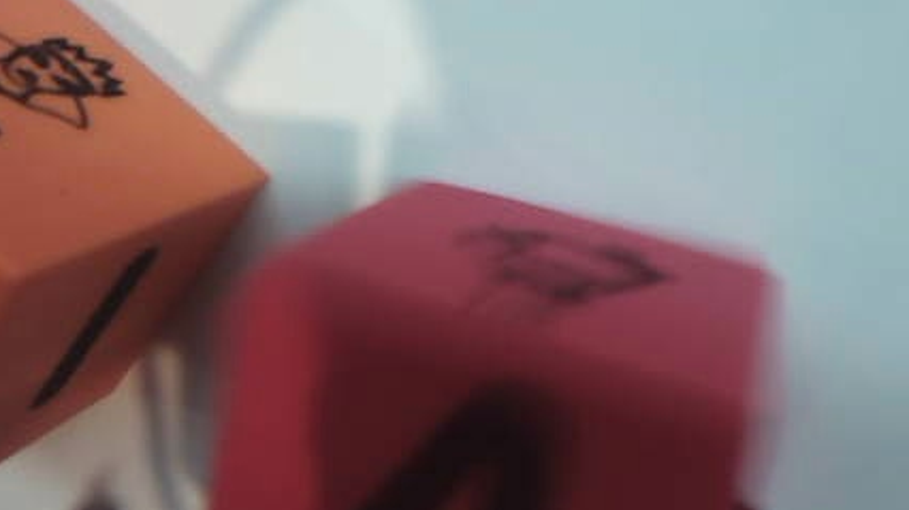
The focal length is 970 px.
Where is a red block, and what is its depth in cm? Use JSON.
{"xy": [491, 417], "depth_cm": 8.5}
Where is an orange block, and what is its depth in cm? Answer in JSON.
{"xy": [26, 197], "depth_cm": 10.8}
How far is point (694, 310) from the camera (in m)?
0.105
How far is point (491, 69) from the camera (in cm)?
13.4
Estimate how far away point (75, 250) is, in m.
0.107
